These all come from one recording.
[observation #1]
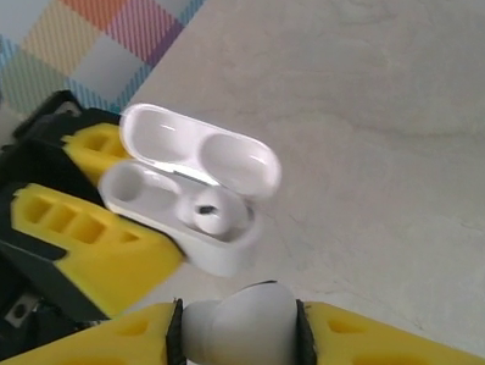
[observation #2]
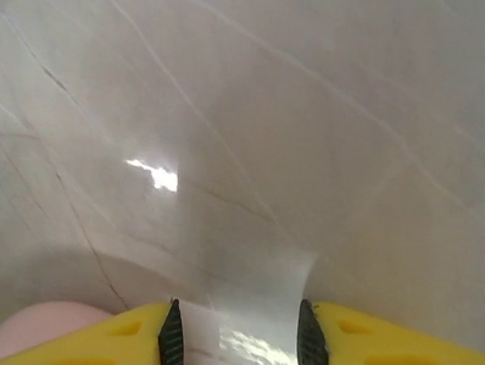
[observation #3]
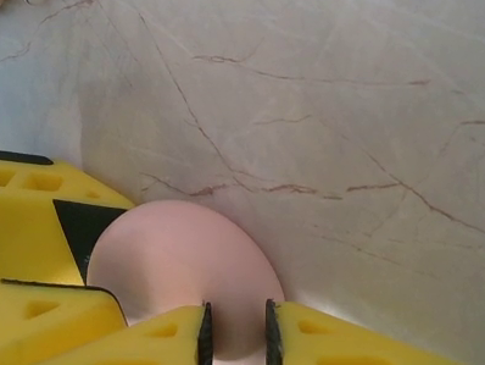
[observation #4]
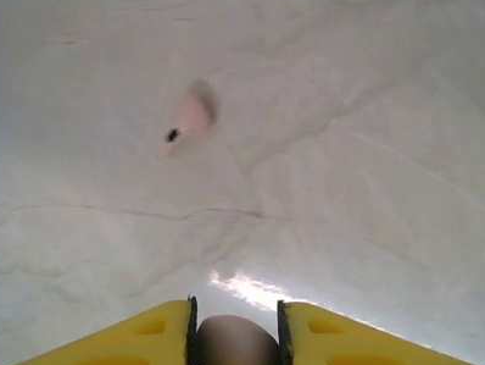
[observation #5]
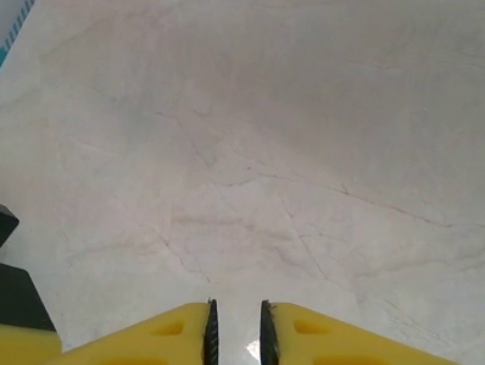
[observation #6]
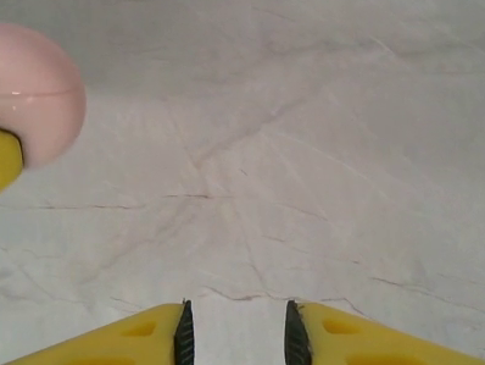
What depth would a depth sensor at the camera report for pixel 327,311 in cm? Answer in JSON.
{"value_cm": 8.6}

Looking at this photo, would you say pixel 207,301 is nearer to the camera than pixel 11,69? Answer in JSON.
{"value": false}

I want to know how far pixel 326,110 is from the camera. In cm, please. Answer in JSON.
{"value_cm": 23.3}

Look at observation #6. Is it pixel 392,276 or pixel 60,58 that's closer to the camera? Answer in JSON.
{"value": "pixel 60,58"}

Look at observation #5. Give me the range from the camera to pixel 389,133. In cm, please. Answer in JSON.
{"value_cm": 28.0}

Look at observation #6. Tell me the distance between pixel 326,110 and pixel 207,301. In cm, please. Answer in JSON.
{"value_cm": 11.1}

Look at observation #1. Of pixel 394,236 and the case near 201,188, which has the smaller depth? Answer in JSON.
{"value": "case near 201,188"}

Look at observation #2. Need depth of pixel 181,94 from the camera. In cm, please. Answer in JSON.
{"value_cm": 8.0}

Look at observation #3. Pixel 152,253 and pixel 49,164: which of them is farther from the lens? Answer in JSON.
{"value": "pixel 49,164"}

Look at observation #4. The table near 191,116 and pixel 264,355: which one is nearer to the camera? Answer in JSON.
{"value": "pixel 264,355"}

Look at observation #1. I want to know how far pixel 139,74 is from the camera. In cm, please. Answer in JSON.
{"value_cm": 78.0}

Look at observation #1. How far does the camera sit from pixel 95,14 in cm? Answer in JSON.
{"value_cm": 69.1}

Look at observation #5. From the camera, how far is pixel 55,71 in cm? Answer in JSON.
{"value_cm": 53.4}

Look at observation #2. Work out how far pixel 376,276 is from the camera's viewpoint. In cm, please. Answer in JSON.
{"value_cm": 8.7}

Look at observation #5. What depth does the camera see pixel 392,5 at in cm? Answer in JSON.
{"value_cm": 29.7}

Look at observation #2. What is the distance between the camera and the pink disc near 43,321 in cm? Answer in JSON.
{"value_cm": 10.6}

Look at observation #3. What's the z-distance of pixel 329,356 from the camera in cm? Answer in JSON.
{"value_cm": 7.2}

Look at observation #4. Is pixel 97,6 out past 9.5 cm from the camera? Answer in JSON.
{"value": true}

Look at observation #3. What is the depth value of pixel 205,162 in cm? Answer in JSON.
{"value_cm": 10.7}

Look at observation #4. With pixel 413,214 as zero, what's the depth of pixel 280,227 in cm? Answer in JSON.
{"value_cm": 2.6}

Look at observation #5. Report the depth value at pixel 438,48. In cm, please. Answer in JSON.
{"value_cm": 27.3}

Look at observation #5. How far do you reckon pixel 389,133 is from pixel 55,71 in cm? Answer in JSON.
{"value_cm": 40.5}

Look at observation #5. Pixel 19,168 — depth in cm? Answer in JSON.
{"value_cm": 52.7}

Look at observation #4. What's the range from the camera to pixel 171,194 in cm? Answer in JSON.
{"value_cm": 20.5}

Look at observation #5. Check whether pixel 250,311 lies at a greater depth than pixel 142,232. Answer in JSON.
{"value": false}

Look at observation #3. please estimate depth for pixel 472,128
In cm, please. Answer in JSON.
{"value_cm": 6.9}

